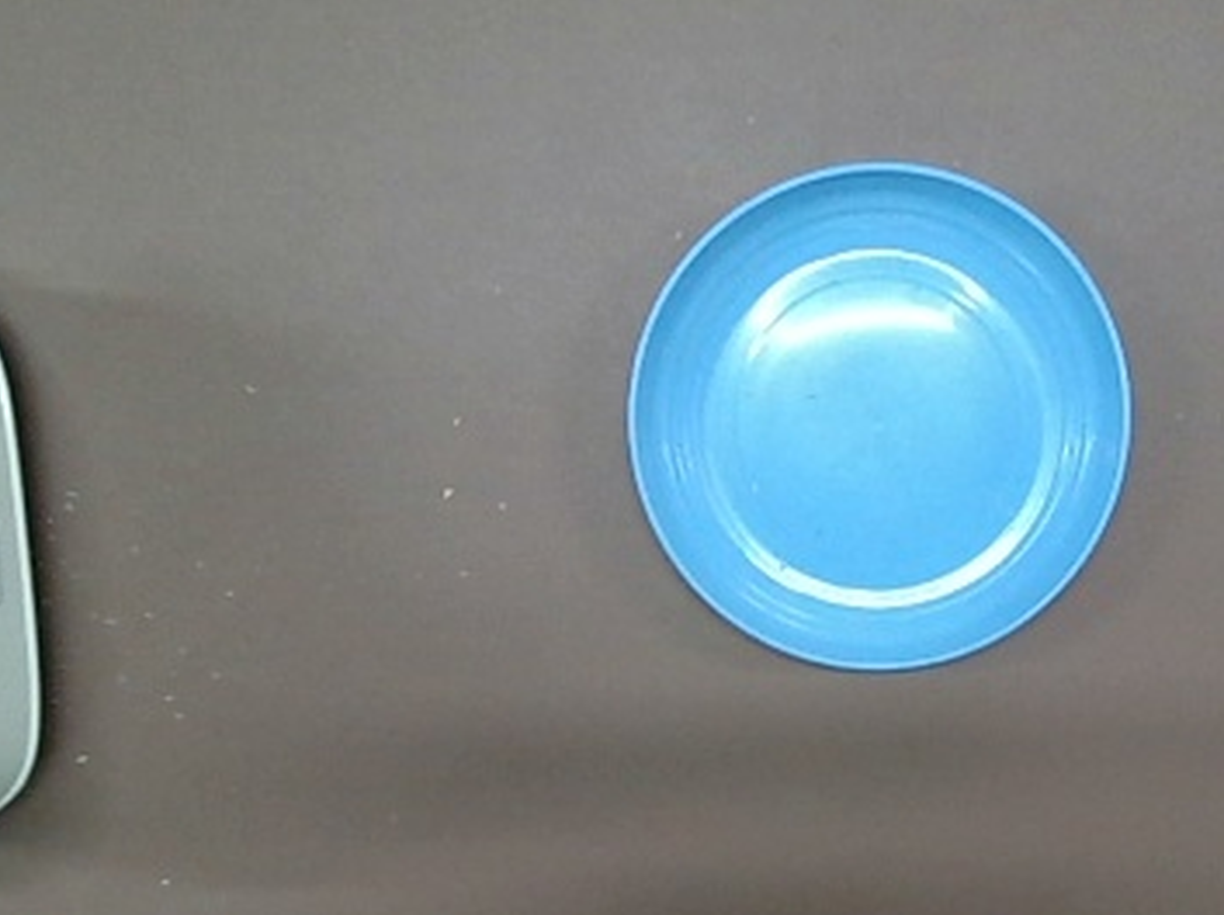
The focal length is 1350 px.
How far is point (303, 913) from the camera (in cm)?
58.9
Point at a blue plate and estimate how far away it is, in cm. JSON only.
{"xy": [875, 417], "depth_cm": 54.8}
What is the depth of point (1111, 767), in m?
0.578
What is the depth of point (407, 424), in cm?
55.5
